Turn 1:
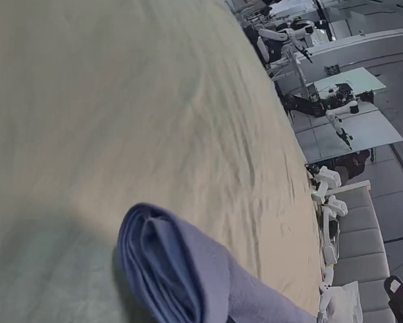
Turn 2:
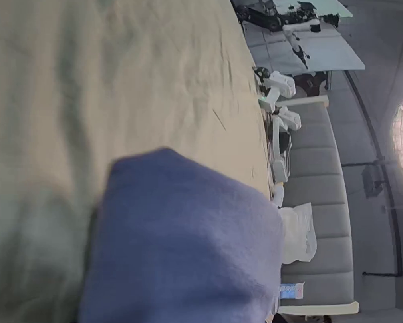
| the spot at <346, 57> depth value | 247.4 centimeters |
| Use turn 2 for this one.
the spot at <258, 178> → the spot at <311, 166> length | 65.2 centimeters |
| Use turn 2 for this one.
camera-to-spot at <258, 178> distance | 56.3 centimeters |
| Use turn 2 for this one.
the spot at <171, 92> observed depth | 18.0 centimeters |
